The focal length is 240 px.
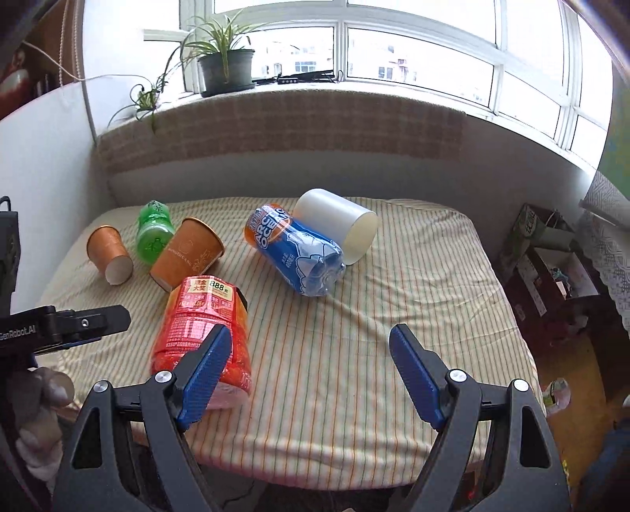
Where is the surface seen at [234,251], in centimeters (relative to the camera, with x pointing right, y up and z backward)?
(-10.7, 1.4, -32.8)

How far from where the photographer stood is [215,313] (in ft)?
0.561

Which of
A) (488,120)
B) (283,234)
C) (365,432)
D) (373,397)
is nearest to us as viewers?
(365,432)

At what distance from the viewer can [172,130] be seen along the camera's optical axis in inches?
16.69

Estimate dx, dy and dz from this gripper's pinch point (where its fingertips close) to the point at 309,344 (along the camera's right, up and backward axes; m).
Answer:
(-0.002, -0.045, -0.100)

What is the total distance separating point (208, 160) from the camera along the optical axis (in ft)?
1.571

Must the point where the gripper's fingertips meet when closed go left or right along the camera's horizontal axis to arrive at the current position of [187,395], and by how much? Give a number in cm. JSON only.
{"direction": "left", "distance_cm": 4.1}

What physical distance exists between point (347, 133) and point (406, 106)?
137 millimetres

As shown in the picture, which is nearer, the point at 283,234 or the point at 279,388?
the point at 279,388

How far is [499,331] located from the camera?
22.0 cm

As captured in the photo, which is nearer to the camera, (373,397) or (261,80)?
(373,397)

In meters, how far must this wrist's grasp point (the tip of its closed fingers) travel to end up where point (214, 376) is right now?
0.060

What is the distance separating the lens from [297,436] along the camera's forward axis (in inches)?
6.44

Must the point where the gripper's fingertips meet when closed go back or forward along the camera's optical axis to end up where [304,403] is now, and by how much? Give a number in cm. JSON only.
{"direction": "forward", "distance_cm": 5.7}

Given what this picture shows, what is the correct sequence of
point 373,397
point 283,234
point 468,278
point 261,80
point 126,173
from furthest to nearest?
point 261,80, point 126,173, point 468,278, point 283,234, point 373,397

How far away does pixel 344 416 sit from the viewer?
0.579ft

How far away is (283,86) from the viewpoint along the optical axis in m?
0.469

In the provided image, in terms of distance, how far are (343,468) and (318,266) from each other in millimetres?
185

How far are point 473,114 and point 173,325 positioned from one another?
63.2 cm

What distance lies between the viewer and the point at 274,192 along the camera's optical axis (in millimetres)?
529

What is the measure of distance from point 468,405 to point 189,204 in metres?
0.494

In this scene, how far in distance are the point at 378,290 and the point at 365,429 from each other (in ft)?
0.517

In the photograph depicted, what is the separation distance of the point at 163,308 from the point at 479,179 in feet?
2.216

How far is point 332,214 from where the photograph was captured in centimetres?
27.2

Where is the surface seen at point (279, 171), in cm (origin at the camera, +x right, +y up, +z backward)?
(-6.7, 19.6, -49.6)

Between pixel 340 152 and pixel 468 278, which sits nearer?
pixel 468 278

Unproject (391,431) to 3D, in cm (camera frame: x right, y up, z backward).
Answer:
(6.9, -14.4, -16.1)
